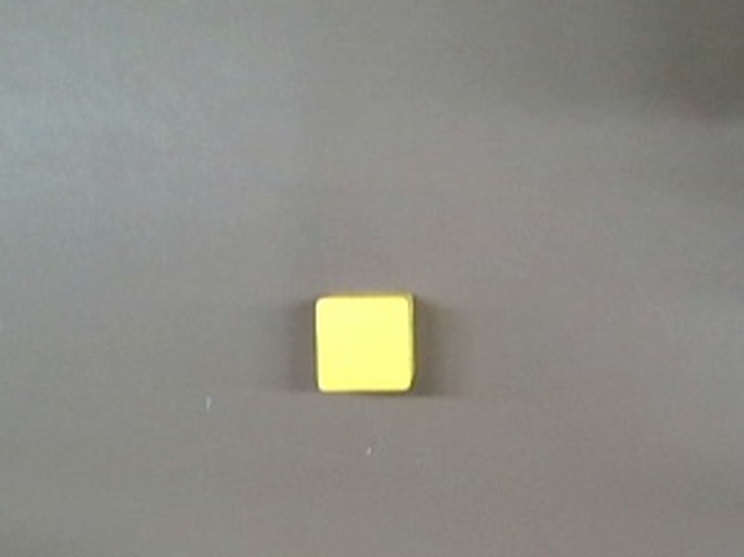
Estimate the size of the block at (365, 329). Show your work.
Physical size ≈ 5.1 cm
Edge pixels: (365, 294), (365, 391)
Apparent size = 391 − 294 = 97 px
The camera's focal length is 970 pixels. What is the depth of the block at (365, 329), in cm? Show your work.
Distance from the camera = focal length × physical size ÷ apparent size = 970 × 5.1 ÷ 97 = 51.0 cm
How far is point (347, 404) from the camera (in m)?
0.566
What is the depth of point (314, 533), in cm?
57.9
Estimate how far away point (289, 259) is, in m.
0.554
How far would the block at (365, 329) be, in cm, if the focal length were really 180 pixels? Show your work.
Distance from the camera = focal length × physical size ÷ apparent size = 180 × 5.1 ÷ 97 = 9.5 cm
